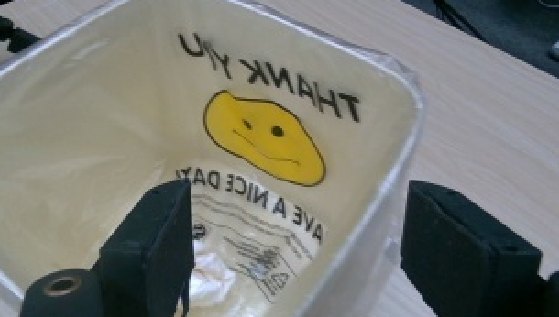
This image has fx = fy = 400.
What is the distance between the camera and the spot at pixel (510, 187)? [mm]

I'd say 325mm.

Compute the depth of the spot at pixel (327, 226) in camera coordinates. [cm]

27.5cm.

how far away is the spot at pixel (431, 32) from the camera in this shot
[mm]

Roughly 448mm from the viewpoint.

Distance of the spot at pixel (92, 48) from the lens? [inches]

Its depth is about 7.6in.

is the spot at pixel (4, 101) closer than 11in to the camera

yes

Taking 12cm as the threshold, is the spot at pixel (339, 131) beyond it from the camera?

yes

